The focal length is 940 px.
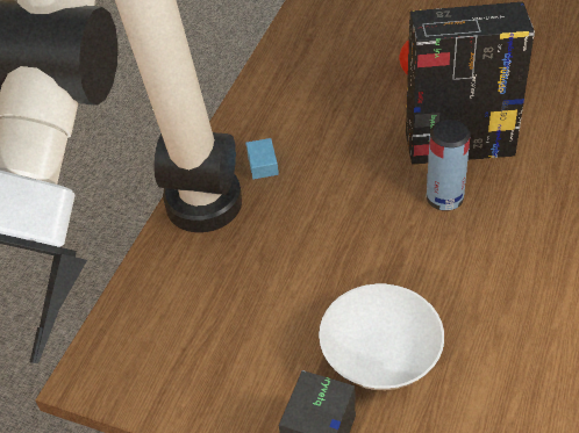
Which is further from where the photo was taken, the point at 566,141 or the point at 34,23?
the point at 566,141

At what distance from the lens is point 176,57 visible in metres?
1.079

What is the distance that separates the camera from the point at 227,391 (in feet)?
3.802

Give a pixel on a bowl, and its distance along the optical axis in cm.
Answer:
(381, 337), 119.2 cm

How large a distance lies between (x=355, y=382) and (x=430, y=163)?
0.338 metres

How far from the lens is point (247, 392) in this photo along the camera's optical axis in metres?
1.156

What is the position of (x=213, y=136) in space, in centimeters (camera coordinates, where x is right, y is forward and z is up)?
(-10.2, 125.6, 10.8)

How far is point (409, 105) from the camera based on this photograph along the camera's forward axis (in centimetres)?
135.3

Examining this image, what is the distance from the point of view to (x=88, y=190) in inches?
106.75

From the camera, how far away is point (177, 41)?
1.065 m

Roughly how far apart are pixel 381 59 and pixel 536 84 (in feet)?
0.836

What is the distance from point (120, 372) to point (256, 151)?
39.5cm

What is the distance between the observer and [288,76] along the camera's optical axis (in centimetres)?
154.6

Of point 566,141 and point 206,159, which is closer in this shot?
point 206,159

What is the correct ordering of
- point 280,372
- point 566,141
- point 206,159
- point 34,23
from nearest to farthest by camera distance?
point 34,23 → point 280,372 → point 206,159 → point 566,141

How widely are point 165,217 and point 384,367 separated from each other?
0.398 metres

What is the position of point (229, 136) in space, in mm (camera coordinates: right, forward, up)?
(-82, 1282, 110)

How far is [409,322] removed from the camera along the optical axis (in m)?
1.191
